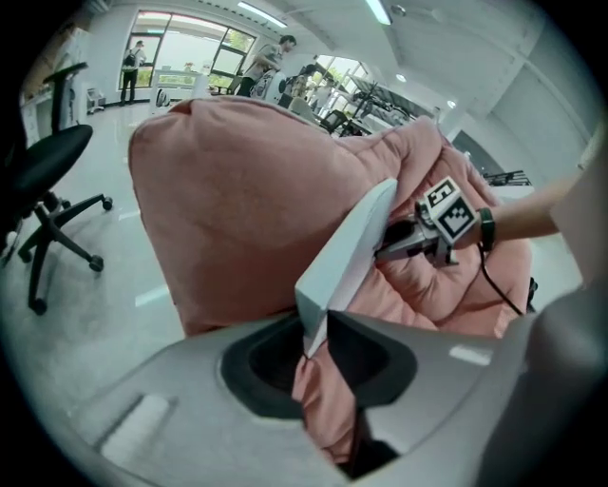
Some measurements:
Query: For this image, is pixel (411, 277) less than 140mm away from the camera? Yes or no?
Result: no
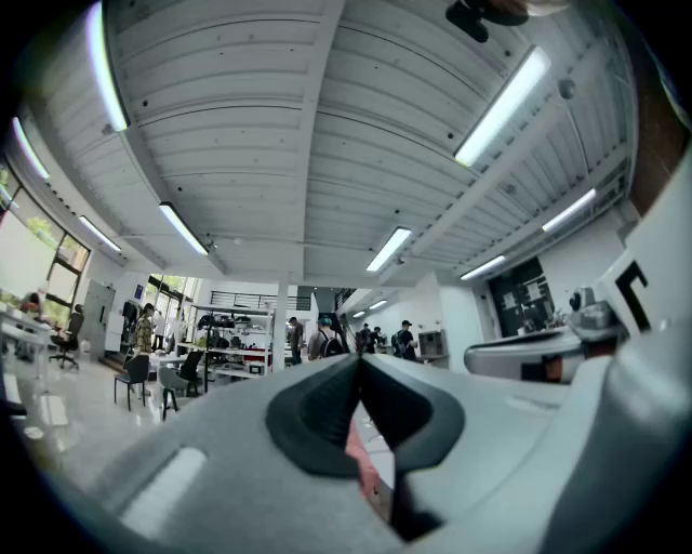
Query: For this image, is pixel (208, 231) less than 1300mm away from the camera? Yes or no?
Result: no
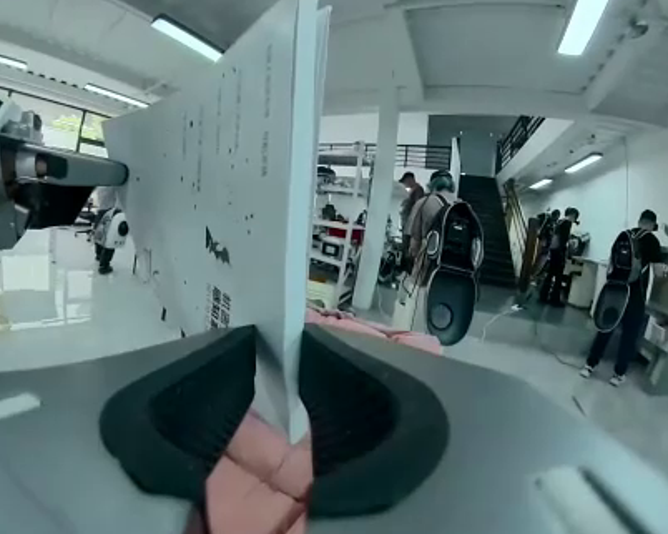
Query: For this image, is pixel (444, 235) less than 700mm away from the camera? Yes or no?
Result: no
